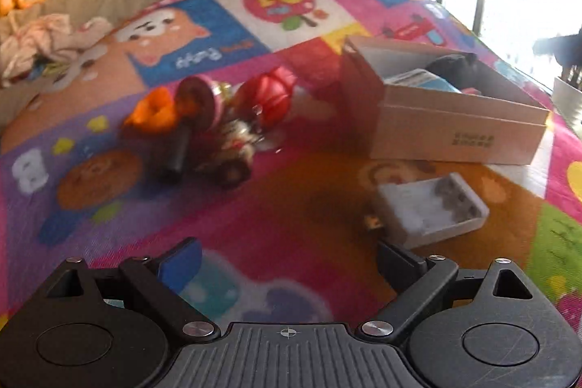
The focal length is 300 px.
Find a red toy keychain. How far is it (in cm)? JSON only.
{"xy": [262, 101], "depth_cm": 25.9}
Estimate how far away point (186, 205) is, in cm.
20.4
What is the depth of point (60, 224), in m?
0.178
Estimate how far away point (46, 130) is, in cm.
24.7
